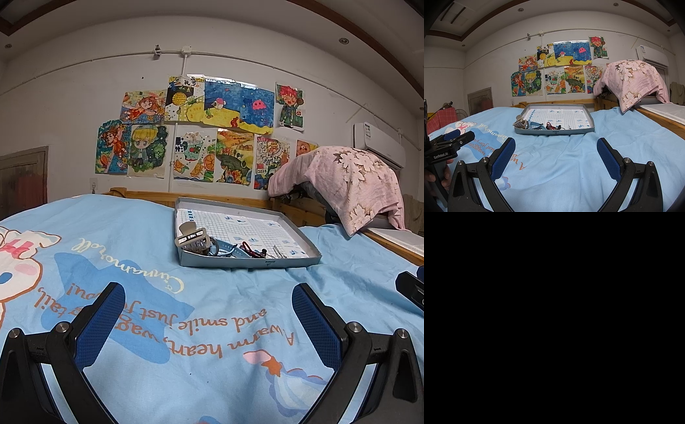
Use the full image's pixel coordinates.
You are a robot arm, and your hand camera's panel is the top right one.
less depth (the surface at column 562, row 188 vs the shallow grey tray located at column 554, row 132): the surface at column 562, row 188
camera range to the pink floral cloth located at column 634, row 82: 43.7 centimetres
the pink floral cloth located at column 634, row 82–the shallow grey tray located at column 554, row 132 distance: 53.4 centimetres
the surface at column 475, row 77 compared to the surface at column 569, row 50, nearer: the surface at column 569, row 50
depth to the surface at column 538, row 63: 130.3 centimetres
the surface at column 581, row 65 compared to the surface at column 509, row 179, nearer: the surface at column 509, row 179
